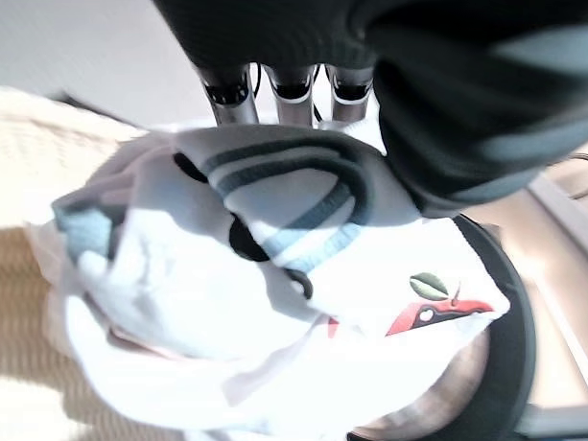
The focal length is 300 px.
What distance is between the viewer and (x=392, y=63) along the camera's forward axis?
0.257ft

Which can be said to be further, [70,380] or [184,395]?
[70,380]

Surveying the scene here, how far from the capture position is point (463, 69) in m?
0.063

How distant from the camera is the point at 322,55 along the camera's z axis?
0.288 ft

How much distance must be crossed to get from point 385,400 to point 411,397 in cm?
1.1

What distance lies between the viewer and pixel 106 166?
12.5cm

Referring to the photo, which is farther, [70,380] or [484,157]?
[70,380]

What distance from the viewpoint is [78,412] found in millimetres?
199

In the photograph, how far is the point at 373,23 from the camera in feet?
0.232

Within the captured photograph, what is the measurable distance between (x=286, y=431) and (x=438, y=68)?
4.97 inches

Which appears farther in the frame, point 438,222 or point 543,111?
point 438,222

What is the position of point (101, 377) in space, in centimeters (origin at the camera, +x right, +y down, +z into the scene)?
(-7.3, 6.0, 11.4)

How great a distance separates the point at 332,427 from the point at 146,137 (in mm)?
140

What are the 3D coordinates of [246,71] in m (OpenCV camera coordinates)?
(-0.019, -0.060, 0.127)

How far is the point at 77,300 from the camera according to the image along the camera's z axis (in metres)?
0.114

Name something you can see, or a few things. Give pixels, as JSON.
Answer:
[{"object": "cloth", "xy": [279, 309]}]

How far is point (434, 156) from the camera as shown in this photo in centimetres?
8.9
